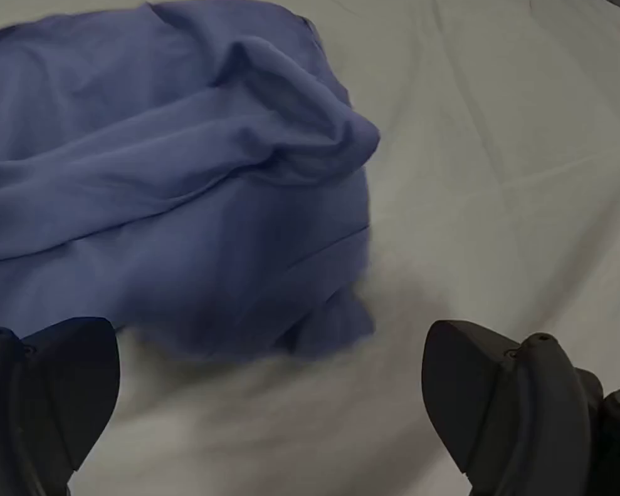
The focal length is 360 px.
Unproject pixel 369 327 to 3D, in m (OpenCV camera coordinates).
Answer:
(0.026, 0.036, 0.158)

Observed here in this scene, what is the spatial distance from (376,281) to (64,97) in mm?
229

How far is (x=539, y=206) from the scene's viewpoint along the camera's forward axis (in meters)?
0.19

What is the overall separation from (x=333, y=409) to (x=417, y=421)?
36mm

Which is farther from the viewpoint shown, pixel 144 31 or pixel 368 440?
pixel 144 31

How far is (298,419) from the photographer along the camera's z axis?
138 mm

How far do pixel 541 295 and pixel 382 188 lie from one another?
10.7 cm

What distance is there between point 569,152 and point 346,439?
0.24 metres

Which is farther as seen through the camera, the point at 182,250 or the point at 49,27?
the point at 49,27

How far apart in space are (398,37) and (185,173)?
232 millimetres

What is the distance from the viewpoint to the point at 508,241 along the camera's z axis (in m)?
0.18

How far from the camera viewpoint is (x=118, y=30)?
0.20m

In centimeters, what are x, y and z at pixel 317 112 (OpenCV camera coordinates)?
(0.5, -7.9, 19.9)

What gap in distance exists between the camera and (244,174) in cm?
19.8

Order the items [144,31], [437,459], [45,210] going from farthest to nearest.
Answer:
[144,31] → [45,210] → [437,459]

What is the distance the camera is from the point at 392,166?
203 mm

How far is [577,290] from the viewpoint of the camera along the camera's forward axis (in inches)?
6.59

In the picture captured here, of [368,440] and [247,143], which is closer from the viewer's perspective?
[368,440]

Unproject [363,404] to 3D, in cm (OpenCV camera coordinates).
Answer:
(2.3, 6.6, 14.2)

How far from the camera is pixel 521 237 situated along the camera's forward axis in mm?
183

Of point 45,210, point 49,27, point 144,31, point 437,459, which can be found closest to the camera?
point 437,459

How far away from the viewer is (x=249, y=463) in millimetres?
127

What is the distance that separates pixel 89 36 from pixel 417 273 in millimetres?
295
